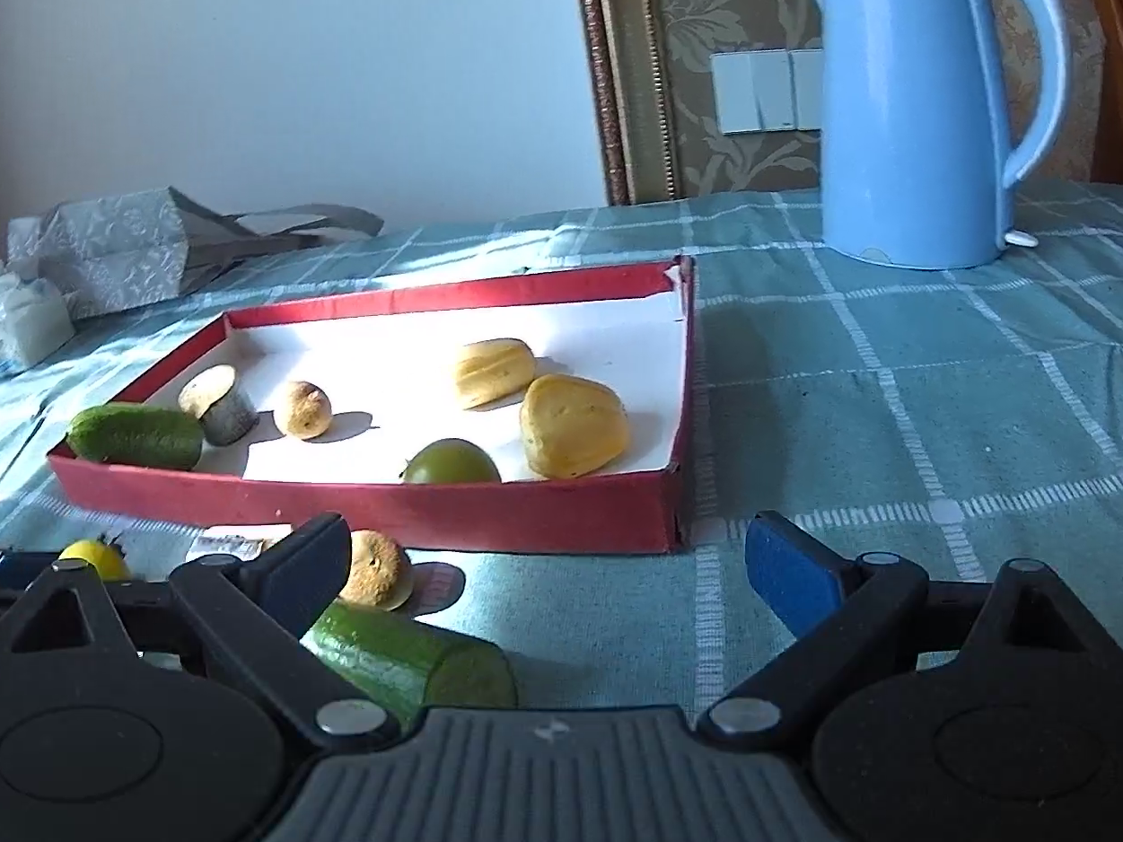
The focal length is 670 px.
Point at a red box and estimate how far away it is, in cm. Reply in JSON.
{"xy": [598, 513], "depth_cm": 21.1}
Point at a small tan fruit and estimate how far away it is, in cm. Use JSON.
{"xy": [303, 411], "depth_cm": 31.0}
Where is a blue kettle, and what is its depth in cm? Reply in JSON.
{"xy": [922, 168], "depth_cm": 39.1}
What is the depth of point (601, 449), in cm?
26.2
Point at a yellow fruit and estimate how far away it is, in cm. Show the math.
Location: (573, 419)
Edge pixels: (521, 426), (628, 426)
Apparent span = 628 − 521 = 107 px
Physical span ≈ 4.4 cm
Distance from the camera = focal length × physical span ÷ apparent span = 670 × 4.4 ÷ 107 = 27.6 cm
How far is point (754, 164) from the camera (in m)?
0.705
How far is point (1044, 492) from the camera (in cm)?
20.0
